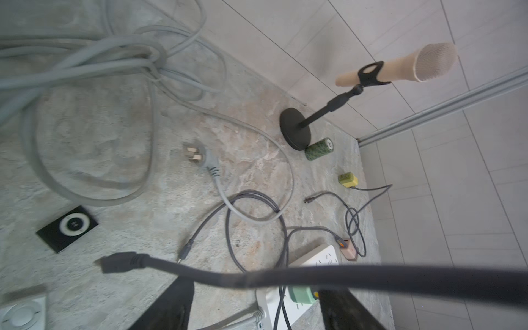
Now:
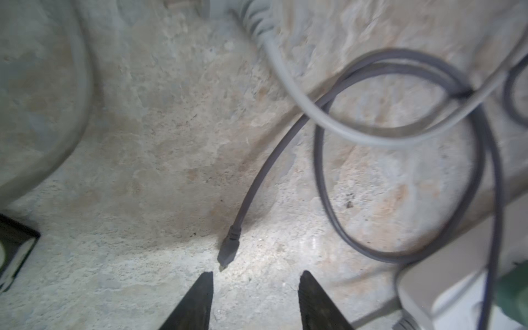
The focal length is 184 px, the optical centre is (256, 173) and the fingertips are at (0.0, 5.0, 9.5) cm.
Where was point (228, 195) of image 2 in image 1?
[189, 228]
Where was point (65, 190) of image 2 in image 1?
[120, 208]
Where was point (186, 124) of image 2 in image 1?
[180, 195]
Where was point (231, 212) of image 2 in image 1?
[188, 236]
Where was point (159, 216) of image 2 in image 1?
[156, 230]
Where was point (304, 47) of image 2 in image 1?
[227, 182]
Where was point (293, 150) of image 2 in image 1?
[218, 216]
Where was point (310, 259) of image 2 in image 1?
[218, 269]
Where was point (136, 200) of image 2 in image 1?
[149, 220]
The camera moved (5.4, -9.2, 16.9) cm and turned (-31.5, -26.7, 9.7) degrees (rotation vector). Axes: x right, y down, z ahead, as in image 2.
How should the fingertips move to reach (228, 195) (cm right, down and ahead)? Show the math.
Same point in image 1: (189, 228)
Lens distortion: small
Corrected for the turn = (189, 228) rotated by (31.5, 26.7, -9.7) degrees = (281, 125)
Parallax in y = 125 − 195 = -70 px
Pixels from centre = 125 − 173 = -48 px
Depth = (focal length × move down − pixels from centre × move ahead) / parallax = (184 × (-9.2) − (-48) × 16.9) / (-70) = (-1692.8 − (-811.2)) / (-70) = -881.6 / (-70) = 12.6 cm
Right of the camera = (x − centre x) × depth / focal length = (228 − 256) × 12.6 / 184 = -1.9 cm
Down from the camera = (y − centre y) × depth / focal length = (195 − 173) × 12.6 / 184 = 1.5 cm
From the fingertips = (right, down, depth) − fingertips = (-1.9, 1.5, 12.6) − (0.0, 5.0, 9.5) = (-1.9, -3.5, 3.1) cm
Is that point where the fingertips would close? no
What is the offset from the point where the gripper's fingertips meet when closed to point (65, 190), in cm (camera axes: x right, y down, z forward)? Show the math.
Same point in image 1: (120, 208)
Lens distortion: small
Corrected for the turn = (120, 208) rotated by (31.5, 26.7, -9.7) degrees = (222, 118)
Parallax in x = 222 − 65 = 157 px
Pixels from centre = 222 − 256 = -34 px
Depth = (focal length × move right − pixels from centre × move ahead) / parallax = (184 × 5.4 − (-34) × 16.9) / 157 = (993.6 − (-574.6)) / 157 = 1568.2 / 157 = 10.0 cm
Right of the camera = (x − centre x) × depth / focal length = (65 − 256) × 10.0 / 184 = -10.4 cm
Down from the camera = (y − centre y) × depth / focal length = (190 − 173) × 10.0 / 184 = 0.9 cm
From the fingertips = (right, down, depth) − fingertips = (-10.4, 0.9, 10.0) − (0.0, 5.0, 9.5) = (-10.4, -4.1, 0.5) cm
Is that point where the fingertips would close? no
